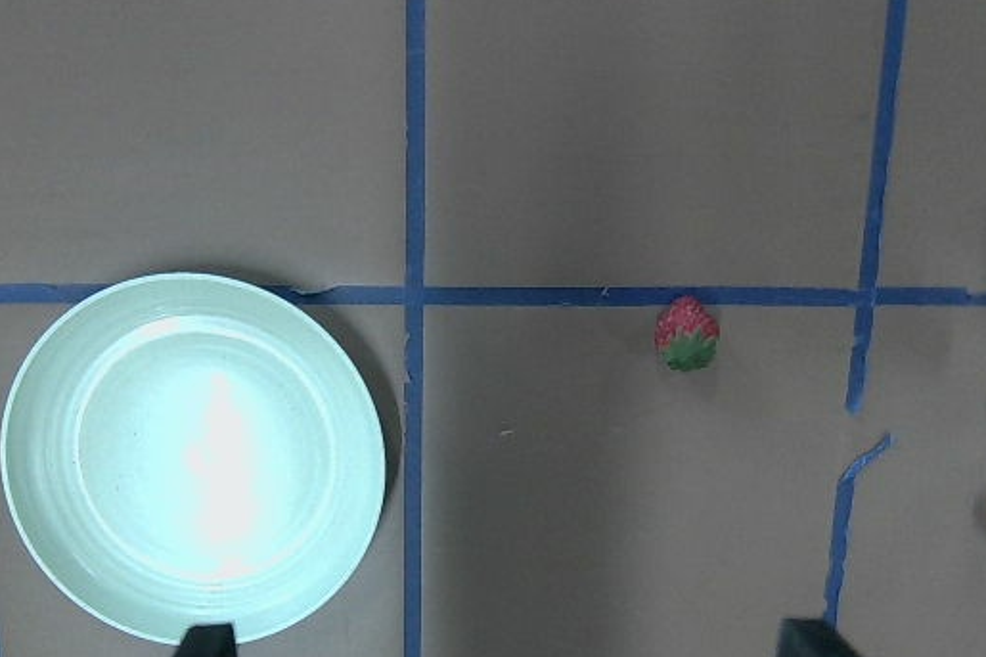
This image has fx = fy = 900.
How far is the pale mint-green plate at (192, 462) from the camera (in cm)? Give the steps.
Real size ≈ 19.3 cm
Edges: (3, 466), (382, 448)
Size in the image = √((382 − 3)² + (466 − 448)²) = 379 px
Distance from the camera = focal length × real size / size in the image = 900 × 19.3 / 379 = 45.8 cm
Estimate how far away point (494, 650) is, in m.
0.506
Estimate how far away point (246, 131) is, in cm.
44.6
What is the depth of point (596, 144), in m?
0.450
